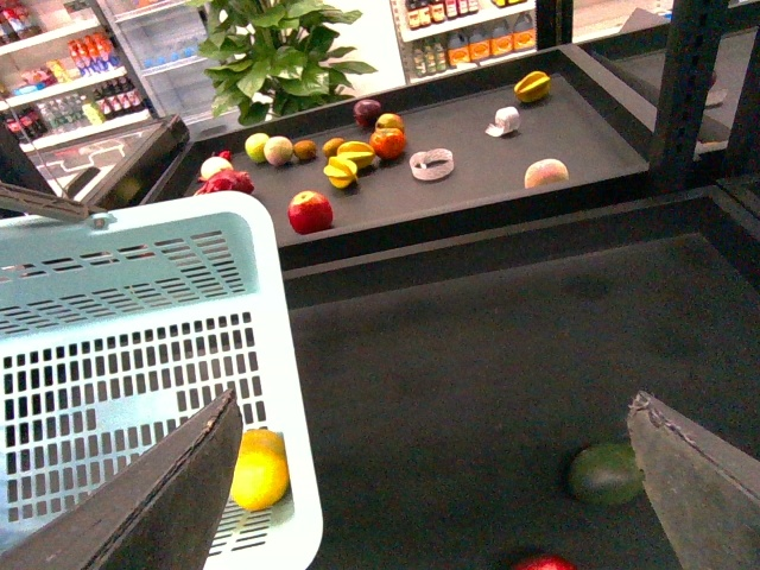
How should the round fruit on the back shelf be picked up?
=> Gently, to avoid bruising it.
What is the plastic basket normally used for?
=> Holding and carrying items.
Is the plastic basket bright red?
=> No, it's pale blue-green.
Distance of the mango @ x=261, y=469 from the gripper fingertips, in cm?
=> 36.9 centimeters
